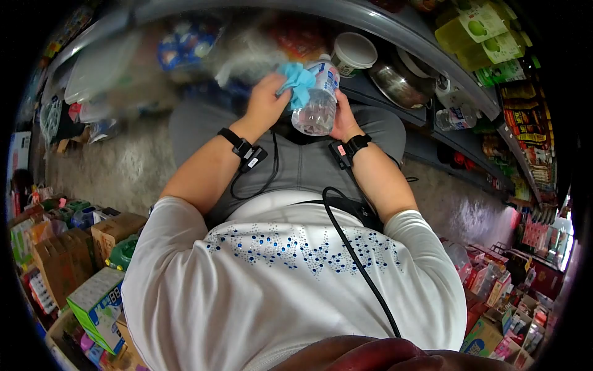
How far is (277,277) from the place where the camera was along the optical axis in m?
0.198

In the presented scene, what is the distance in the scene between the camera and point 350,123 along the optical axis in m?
0.424

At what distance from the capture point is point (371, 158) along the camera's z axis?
1.367 ft

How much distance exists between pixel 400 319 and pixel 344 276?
9.4 centimetres

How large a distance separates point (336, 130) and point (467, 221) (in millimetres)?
1949

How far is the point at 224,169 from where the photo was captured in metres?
0.373

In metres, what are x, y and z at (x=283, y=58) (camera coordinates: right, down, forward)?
(-0.041, -0.402, 0.445)

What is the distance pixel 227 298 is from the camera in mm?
162

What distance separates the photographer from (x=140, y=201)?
938mm

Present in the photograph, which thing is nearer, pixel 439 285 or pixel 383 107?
pixel 439 285

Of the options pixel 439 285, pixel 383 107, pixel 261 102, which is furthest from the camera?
pixel 383 107

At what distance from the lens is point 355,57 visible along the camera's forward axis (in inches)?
15.50

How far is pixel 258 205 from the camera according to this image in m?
0.399

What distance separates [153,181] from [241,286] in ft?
3.798

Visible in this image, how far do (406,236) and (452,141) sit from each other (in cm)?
69.0

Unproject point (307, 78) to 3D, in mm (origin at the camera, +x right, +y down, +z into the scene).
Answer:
(20, -234, 323)

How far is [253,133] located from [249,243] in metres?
0.243

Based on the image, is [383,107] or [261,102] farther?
[383,107]

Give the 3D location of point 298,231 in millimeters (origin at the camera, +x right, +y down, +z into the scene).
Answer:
(2, 49, 264)

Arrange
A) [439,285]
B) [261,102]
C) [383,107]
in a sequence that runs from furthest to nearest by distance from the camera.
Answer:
1. [383,107]
2. [261,102]
3. [439,285]

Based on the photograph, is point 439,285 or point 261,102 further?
point 261,102

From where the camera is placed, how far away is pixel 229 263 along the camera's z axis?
0.613 feet

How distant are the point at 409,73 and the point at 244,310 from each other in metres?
0.757
